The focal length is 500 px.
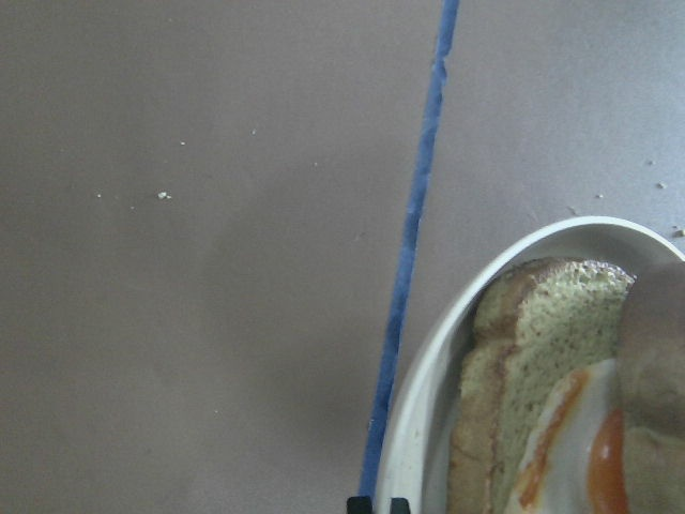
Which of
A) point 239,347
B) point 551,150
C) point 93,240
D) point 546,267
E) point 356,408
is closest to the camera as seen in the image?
point 546,267

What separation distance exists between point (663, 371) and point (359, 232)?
0.473 feet

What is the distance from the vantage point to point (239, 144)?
0.23 meters

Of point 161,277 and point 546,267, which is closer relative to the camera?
point 546,267

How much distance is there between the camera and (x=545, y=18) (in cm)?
29.9

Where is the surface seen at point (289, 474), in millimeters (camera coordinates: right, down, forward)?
(-26, 106, 246)

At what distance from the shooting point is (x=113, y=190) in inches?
8.33

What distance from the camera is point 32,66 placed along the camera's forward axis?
198 mm

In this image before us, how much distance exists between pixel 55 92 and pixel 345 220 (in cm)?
13.7

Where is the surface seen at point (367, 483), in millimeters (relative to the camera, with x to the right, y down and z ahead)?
(13, 117, 262)

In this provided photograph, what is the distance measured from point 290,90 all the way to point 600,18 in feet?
0.71

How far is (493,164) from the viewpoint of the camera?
0.944 feet

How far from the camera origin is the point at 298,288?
244 millimetres

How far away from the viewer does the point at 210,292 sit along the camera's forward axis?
0.748 feet

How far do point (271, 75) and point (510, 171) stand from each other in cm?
14.8

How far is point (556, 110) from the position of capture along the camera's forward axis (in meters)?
0.30

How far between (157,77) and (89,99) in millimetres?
30

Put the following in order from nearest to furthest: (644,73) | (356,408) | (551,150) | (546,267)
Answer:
(546,267)
(356,408)
(551,150)
(644,73)

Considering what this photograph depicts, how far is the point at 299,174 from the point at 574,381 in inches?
5.89

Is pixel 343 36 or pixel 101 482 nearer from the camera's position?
pixel 101 482

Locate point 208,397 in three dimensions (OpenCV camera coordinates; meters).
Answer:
(-0.062, 0.063, 0.229)

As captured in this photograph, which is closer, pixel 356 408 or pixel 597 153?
pixel 356 408

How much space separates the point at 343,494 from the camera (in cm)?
25.7
